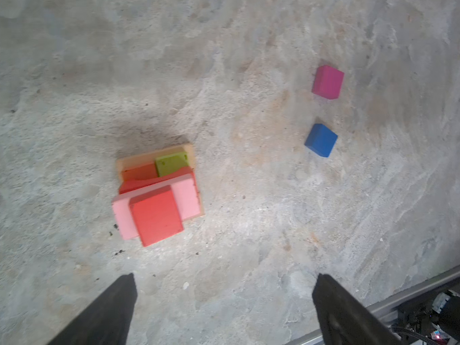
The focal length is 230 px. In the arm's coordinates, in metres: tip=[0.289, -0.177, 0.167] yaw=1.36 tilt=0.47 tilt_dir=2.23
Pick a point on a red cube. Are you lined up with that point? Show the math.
Red cube: pixel (156, 215)
Where the gripper would land: (190, 212)
Gap right in the image ≈ -0.025 m
Gap up in the image ≈ 0.006 m
Image right, in the arm's axes = (cos(yaw), sin(yaw)) = (cos(1.36), sin(1.36)) = (0.209, 0.978)
Image up, in the arm's axes = (-sin(yaw), cos(yaw)) = (-0.978, 0.209)
Move = gap right · image right + gap up · image up = -0.025 · (0.209, 0.978) + 0.006 · (-0.978, 0.209) = (-0.011, -0.023) m
Goal = tip + move = (0.289, -0.177) + (-0.011, -0.023) = (0.278, -0.200) m
Length of the move = √((-0.011)² + (-0.023)²) = 0.025 m
Lined up (within 0.02 m)? 0.025 ≥ 0.02, so no
